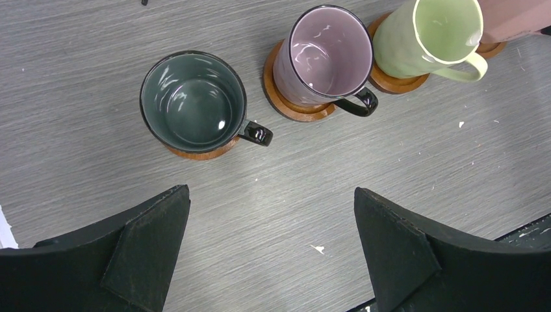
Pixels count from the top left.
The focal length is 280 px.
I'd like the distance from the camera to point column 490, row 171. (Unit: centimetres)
Maybe 43.0 cm.
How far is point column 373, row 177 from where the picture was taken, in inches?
Depth: 15.3 in.
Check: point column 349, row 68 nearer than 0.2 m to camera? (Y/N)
N
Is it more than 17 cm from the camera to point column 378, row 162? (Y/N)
Y
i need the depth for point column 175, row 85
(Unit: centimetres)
Point column 175, row 85 sits about 30.3 cm away.
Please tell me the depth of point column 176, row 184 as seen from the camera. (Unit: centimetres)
Somewhere near 33.4 cm.
